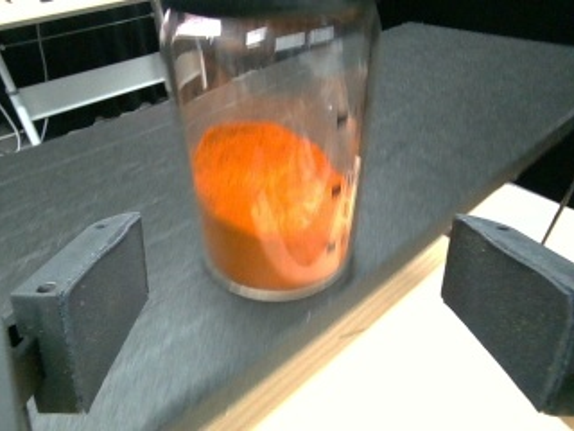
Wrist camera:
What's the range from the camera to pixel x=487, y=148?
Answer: 22.5 centimeters
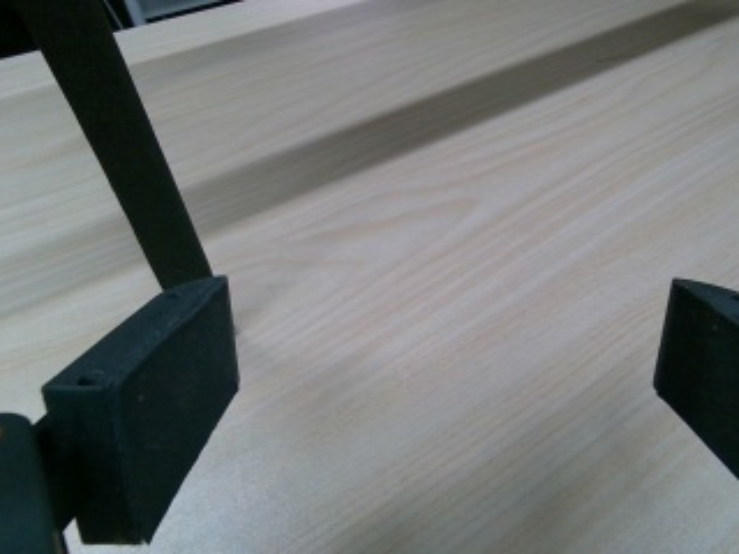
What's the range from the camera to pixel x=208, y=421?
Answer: 9.0 centimeters
